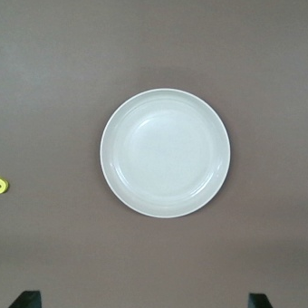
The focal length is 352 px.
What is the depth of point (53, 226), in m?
0.584
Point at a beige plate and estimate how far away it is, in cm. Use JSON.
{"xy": [165, 153], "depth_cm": 55.3}
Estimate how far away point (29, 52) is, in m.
0.544
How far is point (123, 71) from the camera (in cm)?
54.3
